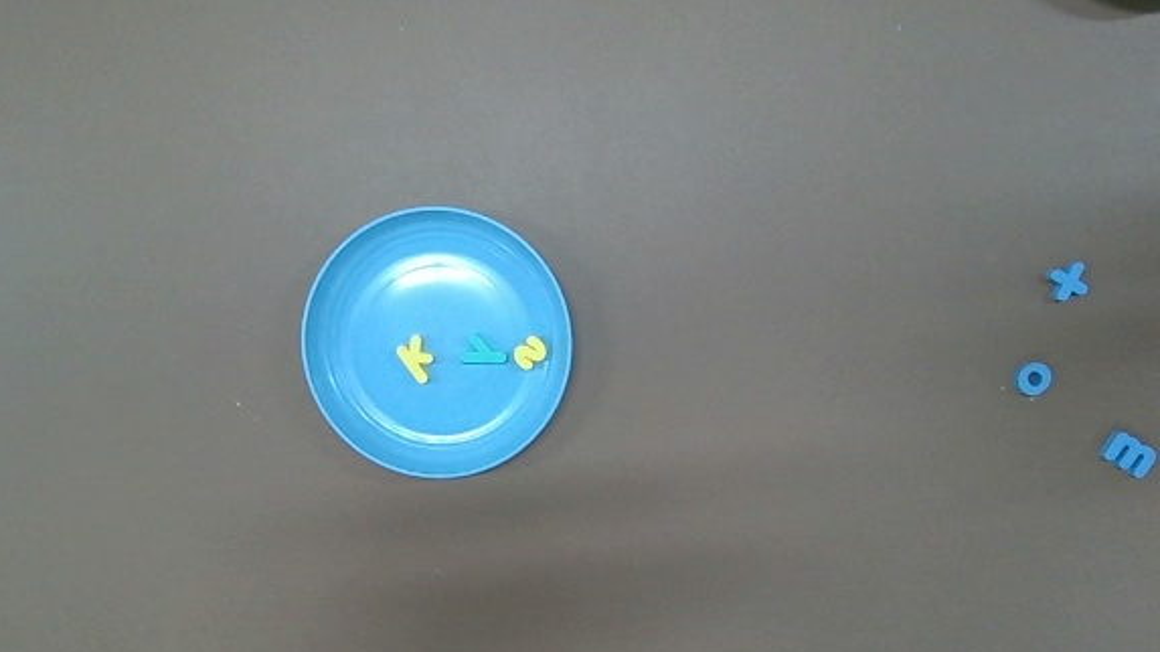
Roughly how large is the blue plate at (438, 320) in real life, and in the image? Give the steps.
Actual size ≈ 19.7 cm
Opposite edges: (437, 207), (437, 476)
Apparent size = 476 - 207 = 269 px
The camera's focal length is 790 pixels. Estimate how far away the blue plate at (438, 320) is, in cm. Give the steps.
Depth = focal length × actual size / apparent size = 790 × 19.7 / 269 = 57.9 cm
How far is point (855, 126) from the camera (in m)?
0.566
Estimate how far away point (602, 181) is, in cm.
57.6
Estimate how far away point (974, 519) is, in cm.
60.9
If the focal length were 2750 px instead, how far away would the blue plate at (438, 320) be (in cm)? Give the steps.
Depth = focal length × actual size / apparent size = 2750 × 19.7 / 269 = 201.4 cm
